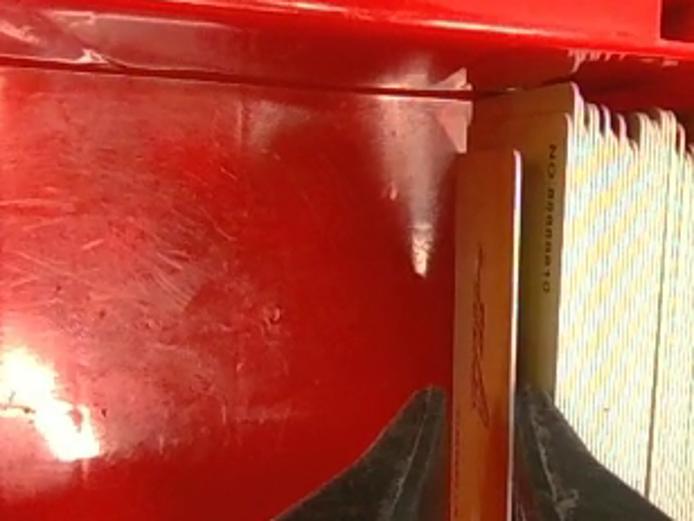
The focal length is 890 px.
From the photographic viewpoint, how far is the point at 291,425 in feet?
0.644

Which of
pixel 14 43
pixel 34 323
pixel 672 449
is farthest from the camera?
pixel 34 323

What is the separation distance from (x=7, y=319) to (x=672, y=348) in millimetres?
132

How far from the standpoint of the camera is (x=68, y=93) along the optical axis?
0.613 feet

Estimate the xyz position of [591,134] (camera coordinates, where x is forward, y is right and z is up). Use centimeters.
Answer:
(13.8, 3.9, 2.0)

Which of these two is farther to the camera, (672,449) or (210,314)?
(210,314)

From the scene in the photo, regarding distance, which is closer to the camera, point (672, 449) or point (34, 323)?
point (672, 449)

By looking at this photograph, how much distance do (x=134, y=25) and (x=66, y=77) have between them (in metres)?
0.059

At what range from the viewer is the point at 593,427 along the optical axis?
143mm

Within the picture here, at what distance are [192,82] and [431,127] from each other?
0.050 meters

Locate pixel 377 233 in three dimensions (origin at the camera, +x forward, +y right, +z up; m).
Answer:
(0.193, 0.007, 0.006)

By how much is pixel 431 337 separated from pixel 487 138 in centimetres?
4.6

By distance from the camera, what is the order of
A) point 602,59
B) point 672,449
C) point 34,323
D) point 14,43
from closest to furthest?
point 602,59, point 672,449, point 14,43, point 34,323

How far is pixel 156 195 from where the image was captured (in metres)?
0.190

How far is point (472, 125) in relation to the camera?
0.623ft

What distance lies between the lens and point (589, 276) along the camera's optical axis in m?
0.140

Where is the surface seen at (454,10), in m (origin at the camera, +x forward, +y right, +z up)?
(0.115, 0.014, 0.032)

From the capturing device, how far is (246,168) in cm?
19.0

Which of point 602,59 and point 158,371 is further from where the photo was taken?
point 158,371

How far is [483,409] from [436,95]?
69mm

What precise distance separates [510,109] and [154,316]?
0.085 meters

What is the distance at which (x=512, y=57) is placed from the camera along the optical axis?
0.129m

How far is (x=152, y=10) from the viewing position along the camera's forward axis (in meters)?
0.114
